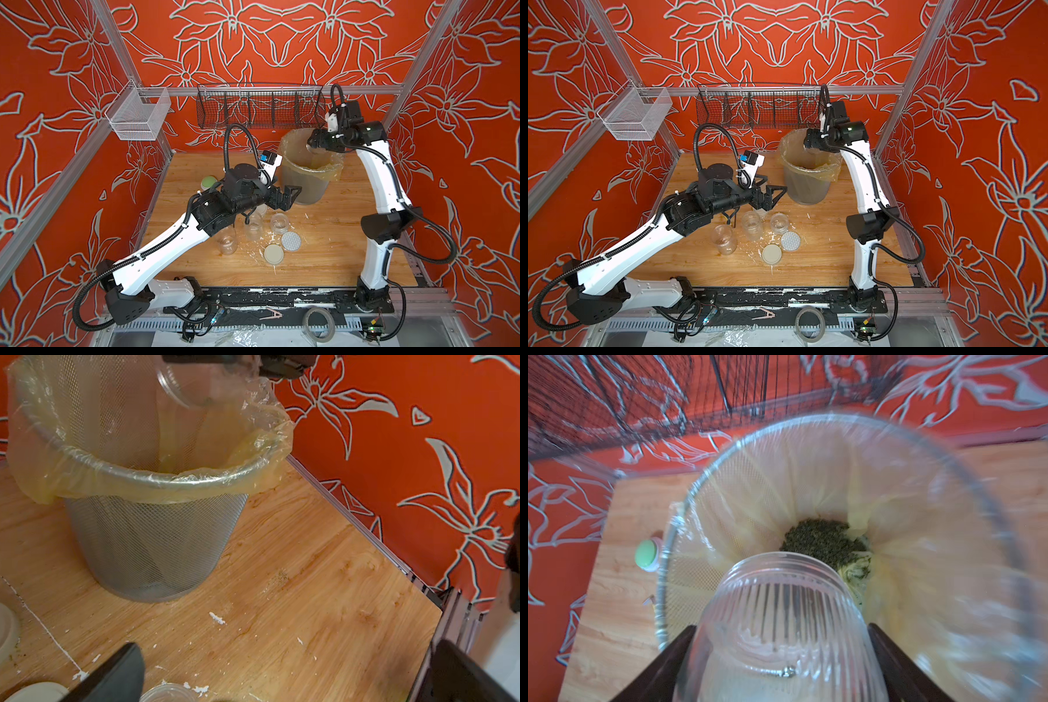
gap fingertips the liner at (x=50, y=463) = 24 centimeters
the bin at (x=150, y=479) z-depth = 24 centimeters
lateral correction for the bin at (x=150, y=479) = Left
